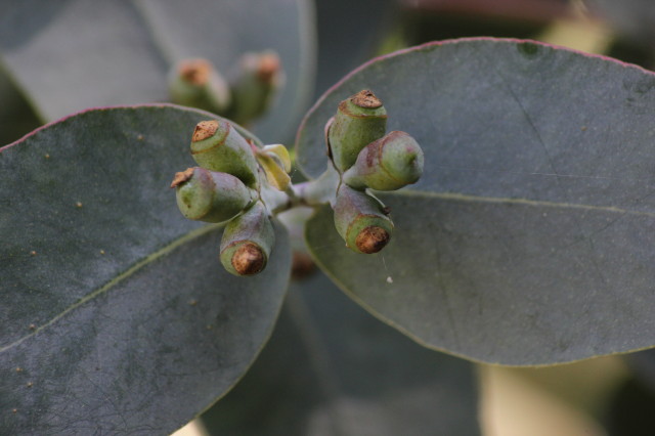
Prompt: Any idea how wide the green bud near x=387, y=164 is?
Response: roughly 0.6 centimeters

